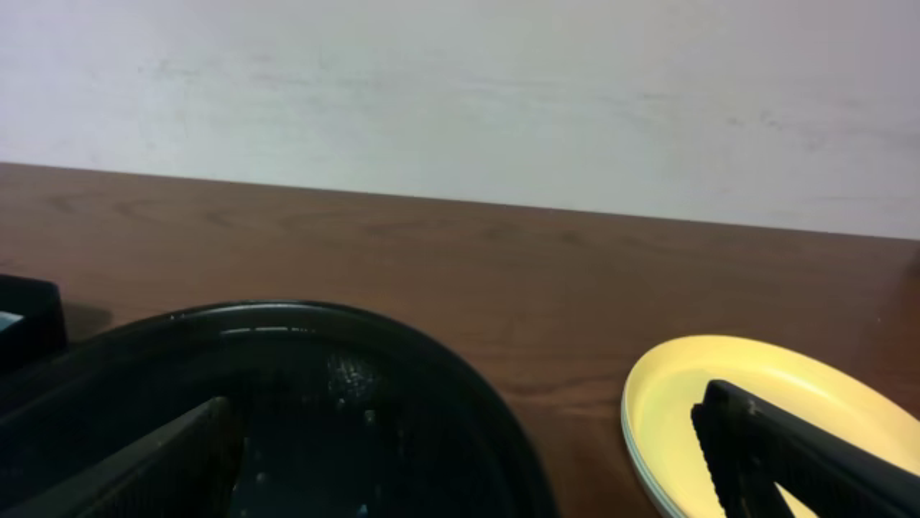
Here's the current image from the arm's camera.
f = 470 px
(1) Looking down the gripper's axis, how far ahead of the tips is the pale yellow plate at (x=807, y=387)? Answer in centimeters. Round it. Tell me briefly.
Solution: Around 19cm forward.
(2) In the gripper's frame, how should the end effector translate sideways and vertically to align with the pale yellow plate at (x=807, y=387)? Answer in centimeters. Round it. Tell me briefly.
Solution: Go 25cm to the right and 15cm down.
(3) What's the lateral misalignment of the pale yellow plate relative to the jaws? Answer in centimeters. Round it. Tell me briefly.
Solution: Close to 25cm to the right.
